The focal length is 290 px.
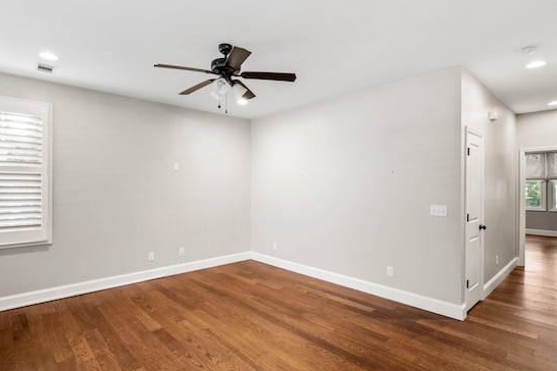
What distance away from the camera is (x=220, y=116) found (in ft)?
18.0

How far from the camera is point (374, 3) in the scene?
85.2 inches

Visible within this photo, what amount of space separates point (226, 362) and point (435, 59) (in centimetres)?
356

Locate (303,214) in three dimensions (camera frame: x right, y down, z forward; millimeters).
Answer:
(409, 486, 4983)

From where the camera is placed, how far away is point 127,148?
432 cm

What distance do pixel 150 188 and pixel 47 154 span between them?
1393 millimetres

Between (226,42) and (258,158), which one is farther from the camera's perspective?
(258,158)

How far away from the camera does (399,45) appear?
2833mm

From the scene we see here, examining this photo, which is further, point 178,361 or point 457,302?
point 457,302

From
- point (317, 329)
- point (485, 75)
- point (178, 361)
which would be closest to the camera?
point (178, 361)

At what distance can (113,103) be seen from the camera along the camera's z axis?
4.19 meters

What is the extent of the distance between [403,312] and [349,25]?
3103 mm

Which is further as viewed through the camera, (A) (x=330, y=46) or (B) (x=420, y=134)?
(B) (x=420, y=134)

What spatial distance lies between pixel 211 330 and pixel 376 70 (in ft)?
11.1

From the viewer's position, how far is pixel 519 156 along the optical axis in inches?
221

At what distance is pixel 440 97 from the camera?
3457 millimetres

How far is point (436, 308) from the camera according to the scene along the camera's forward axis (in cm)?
348

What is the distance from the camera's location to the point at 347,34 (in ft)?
8.54

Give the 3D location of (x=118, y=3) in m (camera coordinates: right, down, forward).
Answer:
(-1.18, -1.34, 2.10)

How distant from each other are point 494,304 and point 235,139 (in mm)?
4673

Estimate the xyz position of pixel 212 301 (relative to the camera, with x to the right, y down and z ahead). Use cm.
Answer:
(-85, 148, 375)

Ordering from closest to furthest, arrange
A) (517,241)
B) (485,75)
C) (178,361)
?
(178,361), (485,75), (517,241)

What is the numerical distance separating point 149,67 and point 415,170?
11.1ft
